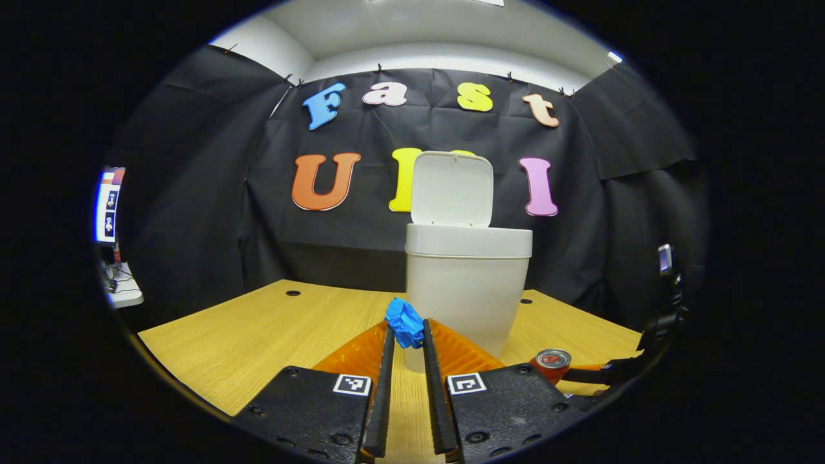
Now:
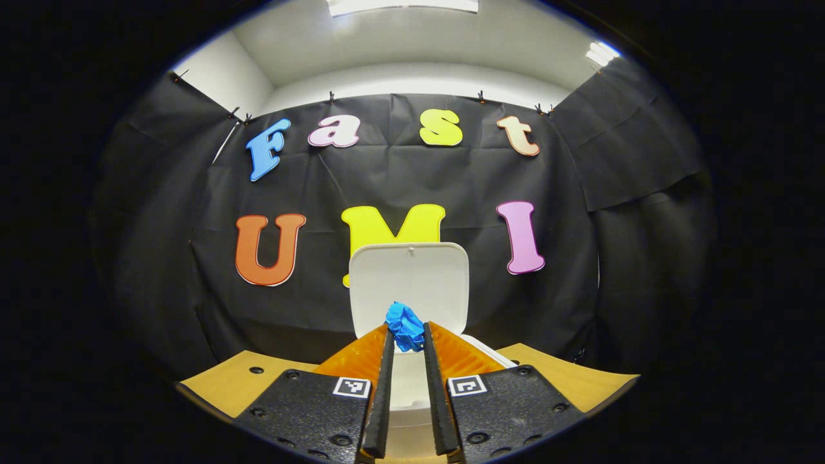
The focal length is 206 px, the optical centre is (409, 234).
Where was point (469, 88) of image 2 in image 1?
[499, 68]
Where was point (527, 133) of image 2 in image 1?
[549, 108]
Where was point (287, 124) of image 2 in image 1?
[342, 87]
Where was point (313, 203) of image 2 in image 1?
[367, 145]
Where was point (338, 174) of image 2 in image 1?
[390, 125]
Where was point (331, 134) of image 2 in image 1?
[382, 96]
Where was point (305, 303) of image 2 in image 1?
[353, 225]
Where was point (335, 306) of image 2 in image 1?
[380, 227]
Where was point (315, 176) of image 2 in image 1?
[369, 126]
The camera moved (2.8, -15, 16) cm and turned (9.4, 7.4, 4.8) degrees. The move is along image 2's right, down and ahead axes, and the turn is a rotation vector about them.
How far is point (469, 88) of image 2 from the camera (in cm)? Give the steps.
Match in image 1: (499, 68)
Lens distortion: too large to triangulate
Estimated depth ≈ 87.2 cm
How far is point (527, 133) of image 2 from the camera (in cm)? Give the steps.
Match in image 1: (549, 108)
Lens distortion: too large to triangulate
Estimated depth ≈ 72.7 cm
